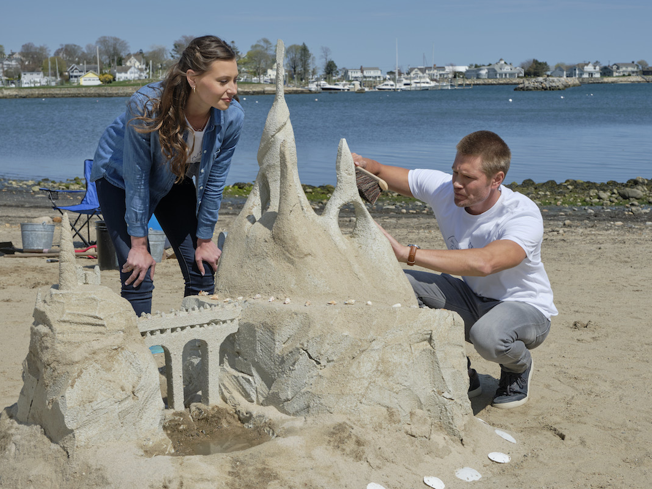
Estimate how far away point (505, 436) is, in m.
3.867
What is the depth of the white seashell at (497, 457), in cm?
358.4
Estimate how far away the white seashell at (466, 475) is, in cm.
338.3
